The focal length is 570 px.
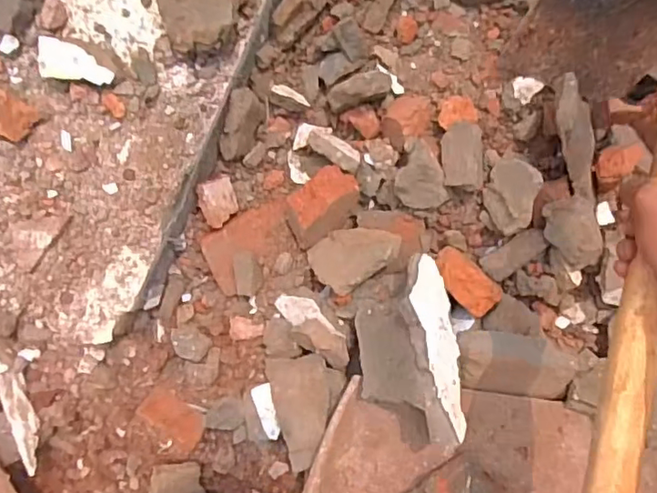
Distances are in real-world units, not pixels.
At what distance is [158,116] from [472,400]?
46.2 centimetres

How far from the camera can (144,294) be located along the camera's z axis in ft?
2.122

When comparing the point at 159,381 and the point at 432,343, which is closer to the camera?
the point at 432,343

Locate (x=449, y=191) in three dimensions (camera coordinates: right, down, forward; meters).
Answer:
(0.141, -0.064, 0.664)

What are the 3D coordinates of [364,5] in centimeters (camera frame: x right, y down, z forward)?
(4.1, -27.4, 65.7)

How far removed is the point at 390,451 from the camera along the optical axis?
664 millimetres

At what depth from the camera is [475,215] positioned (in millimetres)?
673

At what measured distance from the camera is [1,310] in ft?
2.085

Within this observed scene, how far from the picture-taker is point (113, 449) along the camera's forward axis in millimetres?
666

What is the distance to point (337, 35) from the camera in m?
0.640

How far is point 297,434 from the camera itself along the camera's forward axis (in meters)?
0.674

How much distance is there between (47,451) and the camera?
671 millimetres

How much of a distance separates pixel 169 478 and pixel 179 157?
1.238 feet

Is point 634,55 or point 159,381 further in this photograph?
point 159,381

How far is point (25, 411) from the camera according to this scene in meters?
0.647

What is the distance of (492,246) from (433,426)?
234mm

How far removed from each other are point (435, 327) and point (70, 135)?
43.3cm

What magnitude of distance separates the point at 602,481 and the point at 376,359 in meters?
0.279

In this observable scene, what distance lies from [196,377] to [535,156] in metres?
0.492

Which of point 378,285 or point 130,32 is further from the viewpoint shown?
point 378,285

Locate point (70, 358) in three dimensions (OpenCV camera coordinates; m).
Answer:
(-0.290, 0.127, 0.660)
